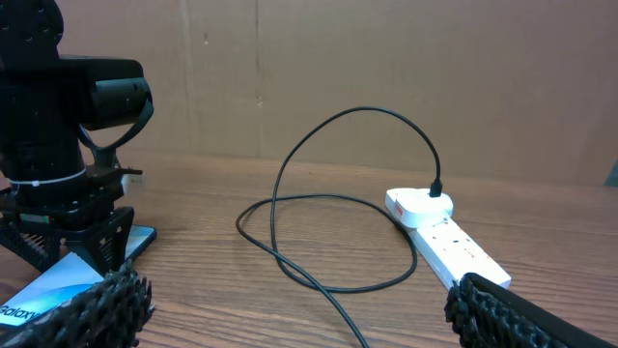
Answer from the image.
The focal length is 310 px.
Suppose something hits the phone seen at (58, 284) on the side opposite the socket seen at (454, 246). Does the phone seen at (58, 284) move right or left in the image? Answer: right
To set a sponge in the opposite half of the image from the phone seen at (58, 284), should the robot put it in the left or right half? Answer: right
